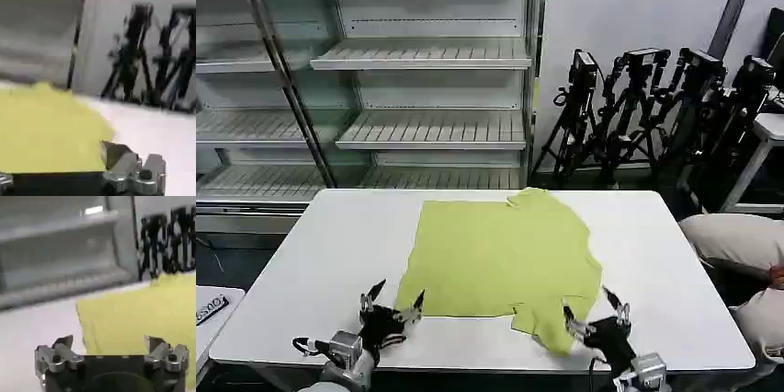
### Which has the larger distance to the camera, the spot at pixel (12, 71) or the spot at pixel (18, 21)?
spot at pixel (18, 21)

### Which has the larger distance to the camera, the spot at pixel (157, 141) or the spot at pixel (67, 43)?
spot at pixel (67, 43)

### Give me the depth of the spot at pixel (111, 64). [cm] Roughly is fine. Just the number.
159

### Estimate the real-world distance between the spot at pixel (157, 141) and the spot at pixel (12, 71). [cm] Roughly is fine. Just the number.
79

